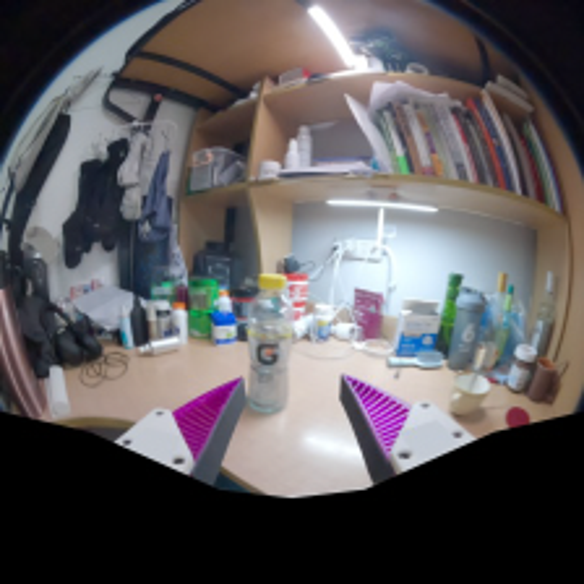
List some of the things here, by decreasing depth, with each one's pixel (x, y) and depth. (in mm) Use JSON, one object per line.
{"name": "green container", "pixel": [199, 321], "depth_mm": 627}
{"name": "green container", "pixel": [202, 290], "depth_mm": 607}
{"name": "white mug", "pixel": [269, 168], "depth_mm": 579}
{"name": "blue and white box", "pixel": [418, 327], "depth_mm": 573}
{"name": "green glass bottle", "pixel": [454, 280], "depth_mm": 545}
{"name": "book", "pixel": [402, 162], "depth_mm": 458}
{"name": "gray shaker bottle", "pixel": [470, 303], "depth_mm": 446}
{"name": "book", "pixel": [426, 162], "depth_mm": 411}
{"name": "book", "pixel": [400, 116], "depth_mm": 406}
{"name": "book", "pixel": [423, 123], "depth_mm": 384}
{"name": "book", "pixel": [439, 139], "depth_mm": 383}
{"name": "clear plastic bottle", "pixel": [269, 319], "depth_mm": 327}

